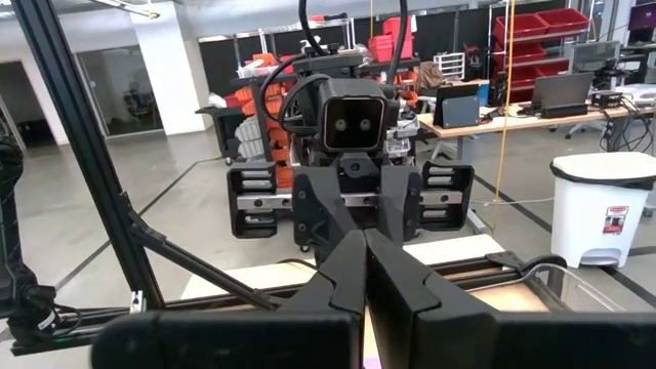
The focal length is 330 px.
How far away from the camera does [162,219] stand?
3207 mm

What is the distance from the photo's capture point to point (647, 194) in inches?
66.42

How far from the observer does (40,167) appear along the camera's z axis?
5.414 meters

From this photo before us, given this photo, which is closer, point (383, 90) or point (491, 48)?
point (383, 90)

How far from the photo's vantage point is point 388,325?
75 mm

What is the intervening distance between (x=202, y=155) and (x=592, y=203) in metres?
4.688

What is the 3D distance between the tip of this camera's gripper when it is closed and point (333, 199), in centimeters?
10.5

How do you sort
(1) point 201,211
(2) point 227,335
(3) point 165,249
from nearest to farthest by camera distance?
(2) point 227,335 < (3) point 165,249 < (1) point 201,211

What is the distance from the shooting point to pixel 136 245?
56.8 cm

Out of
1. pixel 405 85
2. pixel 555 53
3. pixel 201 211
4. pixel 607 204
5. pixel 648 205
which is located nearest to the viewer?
pixel 607 204

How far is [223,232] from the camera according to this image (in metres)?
2.800

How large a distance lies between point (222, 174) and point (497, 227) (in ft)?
10.688

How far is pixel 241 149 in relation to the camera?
2.811 metres

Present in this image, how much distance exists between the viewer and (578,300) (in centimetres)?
55.5

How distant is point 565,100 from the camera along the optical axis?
2183 mm

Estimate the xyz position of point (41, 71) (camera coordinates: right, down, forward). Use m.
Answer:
(-0.405, -0.163, 0.460)

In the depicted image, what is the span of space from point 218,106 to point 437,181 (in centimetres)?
491.8

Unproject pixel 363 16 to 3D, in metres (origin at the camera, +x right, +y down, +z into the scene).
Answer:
(0.471, -2.376, 4.588)

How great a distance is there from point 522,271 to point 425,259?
19.1 centimetres

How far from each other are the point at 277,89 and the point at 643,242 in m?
2.613

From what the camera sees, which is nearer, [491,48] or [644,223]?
[644,223]

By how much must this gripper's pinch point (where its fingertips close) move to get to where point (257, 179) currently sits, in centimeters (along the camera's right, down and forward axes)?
(-6.4, -2.4, 13.9)

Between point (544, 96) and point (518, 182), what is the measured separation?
1.111 m

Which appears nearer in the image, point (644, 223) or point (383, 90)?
point (383, 90)

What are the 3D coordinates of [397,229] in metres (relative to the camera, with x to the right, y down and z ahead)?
(0.040, 0.025, 0.195)

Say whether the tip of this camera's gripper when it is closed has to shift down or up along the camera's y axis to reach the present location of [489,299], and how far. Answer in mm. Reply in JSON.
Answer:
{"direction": "down", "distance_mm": 195}

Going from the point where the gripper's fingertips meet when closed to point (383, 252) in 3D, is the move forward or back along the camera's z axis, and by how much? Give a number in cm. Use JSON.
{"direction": "back", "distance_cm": 2.4}
